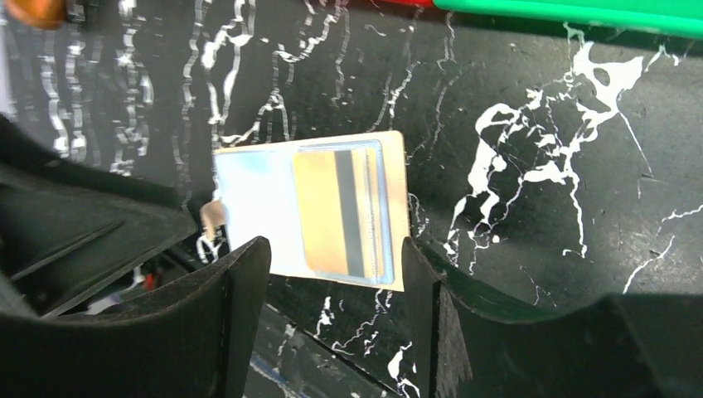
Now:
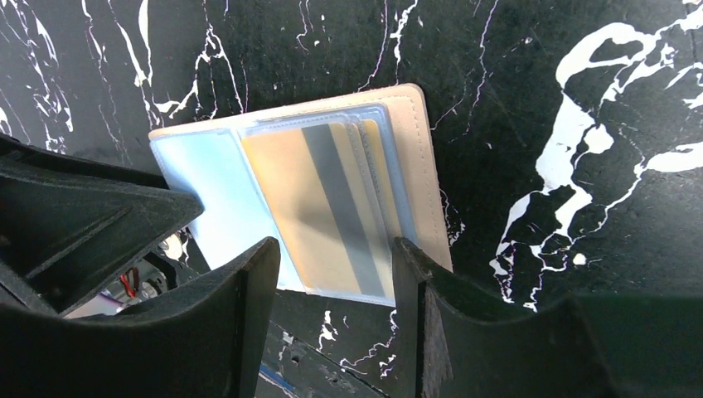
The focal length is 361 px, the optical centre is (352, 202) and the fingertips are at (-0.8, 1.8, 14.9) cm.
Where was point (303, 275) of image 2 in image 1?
[310, 263]
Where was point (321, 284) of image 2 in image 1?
[321, 269]
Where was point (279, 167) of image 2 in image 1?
[313, 177]
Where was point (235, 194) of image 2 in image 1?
[273, 199]
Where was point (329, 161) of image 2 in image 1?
[346, 173]
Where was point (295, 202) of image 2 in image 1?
[317, 203]
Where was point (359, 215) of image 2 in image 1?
[358, 213]
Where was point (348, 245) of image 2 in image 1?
[346, 235]
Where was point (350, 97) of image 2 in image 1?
[362, 135]
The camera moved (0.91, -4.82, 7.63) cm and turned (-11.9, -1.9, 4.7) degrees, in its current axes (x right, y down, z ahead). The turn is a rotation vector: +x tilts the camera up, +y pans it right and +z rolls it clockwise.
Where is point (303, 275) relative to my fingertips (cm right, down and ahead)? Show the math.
In image 1: (310, 263)
Lens distortion: small
Without the rotation = (310, 263) rotated by (11.9, 1.9, -4.7) degrees = (325, 190)
Shift in y = 190 − 275 = -85 px
Pixels from centre = 190 − 202 = -12 px
Depth = (focal length × move down − pixels from centre × move ahead) ÷ shift = (361 × (-4.82) − (-12) × 7.63) ÷ (-85) = (-1740.02 − (-91.56)) ÷ (-85) = -1648.46 ÷ (-85) = 19.4 cm
Right of the camera = (x − centre x) × depth ÷ focal length = (303 − 352) × 19.4 ÷ 361 = -2.6 cm
Down from the camera = (y − centre y) × depth ÷ focal length = (275 − 202) × 19.4 ÷ 361 = 3.9 cm
Offset = (right, down, depth) − fingertips = (-2.6, 3.9, 19.4) − (-0.8, 1.8, 14.9) = (-1.8, 2.1, 4.5) cm
Between the fingers? no
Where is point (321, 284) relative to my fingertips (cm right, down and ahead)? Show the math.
In image 1: (321, 269)
Lens distortion: small
Without the rotation = (321, 269) rotated by (11.9, 1.9, -4.7) degrees = (336, 195)
Shift in y = 195 − 284 = -89 px
Pixels from centre = 195 − 202 = -7 px
Depth = (focal length × move down − pixels from centre × move ahead) ÷ shift = (361 × (-4.82) − (-7) × 7.63) ÷ (-89) = (-1740.02 − (-53.41)) ÷ (-89) = -1686.61 ÷ (-89) = 19.0 cm
Right of the camera = (x − centre x) × depth ÷ focal length = (321 − 352) × 19.0 ÷ 361 = -1.6 cm
Down from the camera = (y − centre y) × depth ÷ focal length = (284 − 202) × 19.0 ÷ 361 = 4.3 cm
Offset = (right, down, depth) − fingertips = (-1.6, 4.3, 19.0) − (-0.8, 1.8, 14.9) = (-0.8, 2.5, 4.1) cm
Between the fingers? no
